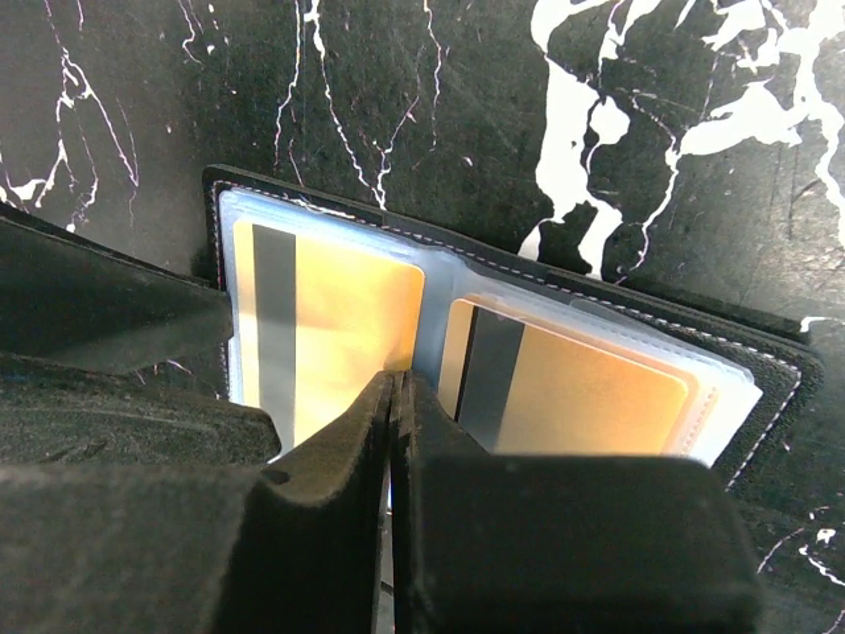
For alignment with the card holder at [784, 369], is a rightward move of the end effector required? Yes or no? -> Yes
